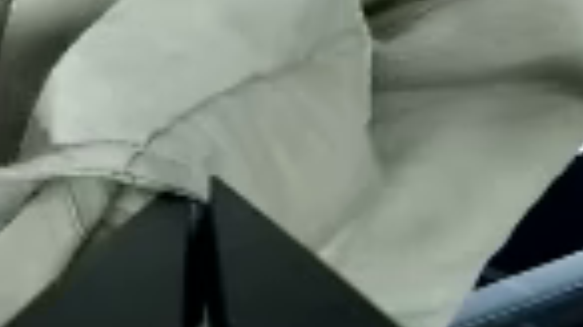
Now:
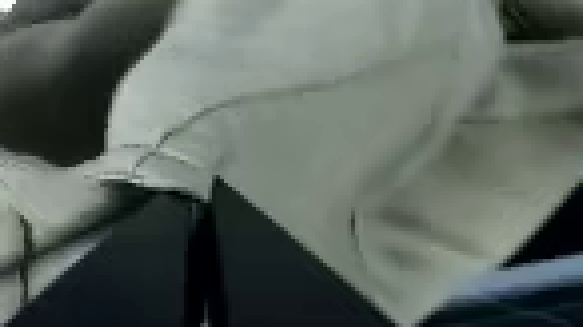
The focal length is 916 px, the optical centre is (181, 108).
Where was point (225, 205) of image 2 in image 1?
on the gripper
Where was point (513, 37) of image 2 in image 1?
out of view
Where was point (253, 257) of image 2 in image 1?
on the gripper
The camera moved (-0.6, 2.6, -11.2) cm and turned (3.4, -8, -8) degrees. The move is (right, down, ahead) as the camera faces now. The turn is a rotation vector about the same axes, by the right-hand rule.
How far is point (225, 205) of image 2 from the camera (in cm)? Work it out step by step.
Same point in image 1: it moves with the camera, so can't triangulate
Depth ≈ 14.8 cm
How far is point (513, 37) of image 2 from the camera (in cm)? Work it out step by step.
Same point in image 1: out of view, so can't triangulate
Depth ≈ 40.2 cm
